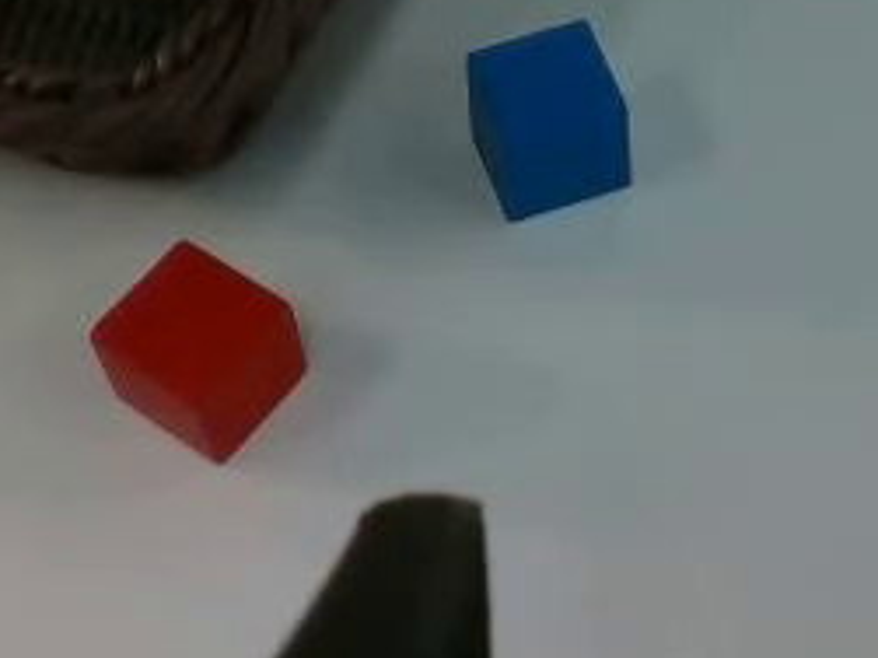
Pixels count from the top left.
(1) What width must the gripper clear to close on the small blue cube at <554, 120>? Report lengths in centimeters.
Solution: 3.7 cm
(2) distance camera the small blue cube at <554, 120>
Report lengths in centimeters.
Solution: 46.2 cm
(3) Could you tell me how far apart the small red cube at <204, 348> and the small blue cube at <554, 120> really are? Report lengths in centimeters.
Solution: 8.9 cm
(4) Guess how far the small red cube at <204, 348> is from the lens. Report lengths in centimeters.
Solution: 43.1 cm
